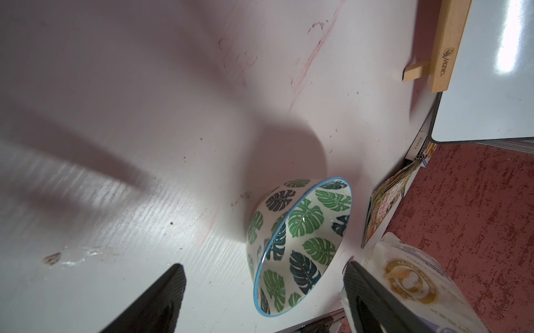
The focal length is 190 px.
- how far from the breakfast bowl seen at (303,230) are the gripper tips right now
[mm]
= 127
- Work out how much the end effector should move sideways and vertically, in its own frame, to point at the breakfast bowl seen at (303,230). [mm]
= 44 to the right, 70 down
